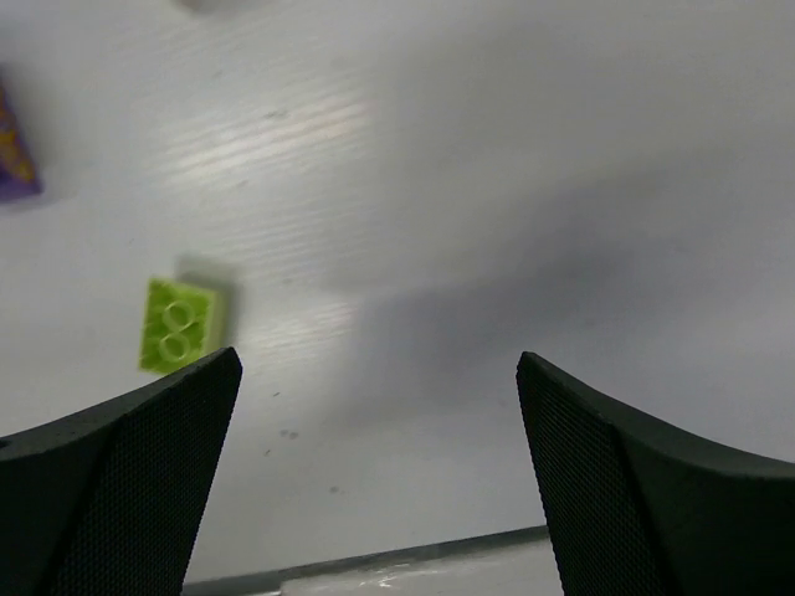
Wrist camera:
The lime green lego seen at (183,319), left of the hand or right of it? Left.
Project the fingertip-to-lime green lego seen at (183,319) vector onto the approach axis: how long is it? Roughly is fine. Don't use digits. Two inches.
